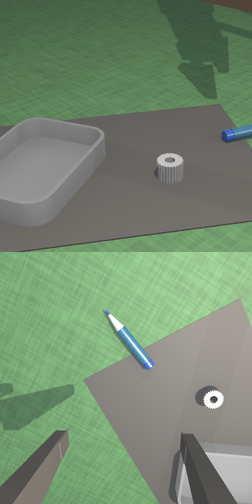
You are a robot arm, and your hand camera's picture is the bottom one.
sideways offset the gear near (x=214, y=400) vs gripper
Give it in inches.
right: 5.1

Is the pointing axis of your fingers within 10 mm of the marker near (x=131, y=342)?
no

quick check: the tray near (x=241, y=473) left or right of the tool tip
right

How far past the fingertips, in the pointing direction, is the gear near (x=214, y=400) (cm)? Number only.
21.7

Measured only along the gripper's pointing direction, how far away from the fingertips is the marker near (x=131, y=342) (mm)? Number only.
219

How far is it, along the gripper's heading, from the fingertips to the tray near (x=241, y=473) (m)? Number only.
0.224

